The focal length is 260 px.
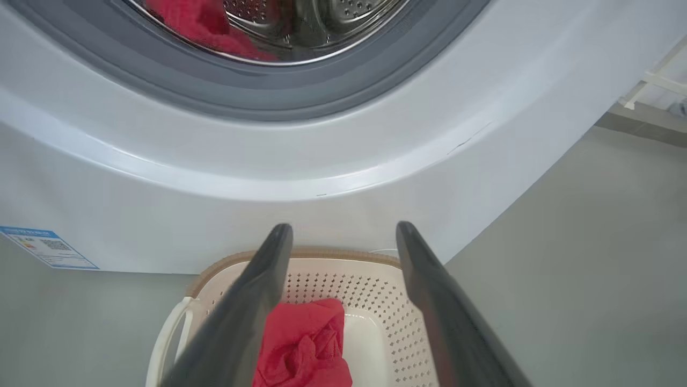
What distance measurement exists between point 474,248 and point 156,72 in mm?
610

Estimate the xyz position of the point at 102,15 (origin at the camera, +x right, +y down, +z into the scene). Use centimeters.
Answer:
(-18.4, -13.4, 18.7)

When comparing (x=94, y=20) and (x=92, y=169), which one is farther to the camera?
(x=92, y=169)

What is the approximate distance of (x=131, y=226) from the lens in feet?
1.022

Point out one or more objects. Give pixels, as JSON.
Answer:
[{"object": "blue label", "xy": [48, 247]}]

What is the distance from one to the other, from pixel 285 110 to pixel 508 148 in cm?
21.2

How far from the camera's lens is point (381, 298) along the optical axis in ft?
1.285

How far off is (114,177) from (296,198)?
0.175 metres

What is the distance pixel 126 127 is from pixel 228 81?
0.325 ft

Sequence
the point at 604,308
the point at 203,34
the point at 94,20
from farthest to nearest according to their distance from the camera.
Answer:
the point at 604,308
the point at 203,34
the point at 94,20

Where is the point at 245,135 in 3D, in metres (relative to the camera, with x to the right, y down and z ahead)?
(-0.090, -0.049, 0.241)

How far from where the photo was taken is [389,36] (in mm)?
187

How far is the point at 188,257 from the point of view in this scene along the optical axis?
38.2 cm

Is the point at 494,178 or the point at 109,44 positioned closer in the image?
the point at 109,44

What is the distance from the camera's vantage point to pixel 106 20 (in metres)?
0.188

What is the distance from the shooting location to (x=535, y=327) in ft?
1.609

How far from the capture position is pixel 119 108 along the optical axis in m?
0.208

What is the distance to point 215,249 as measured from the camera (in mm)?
364
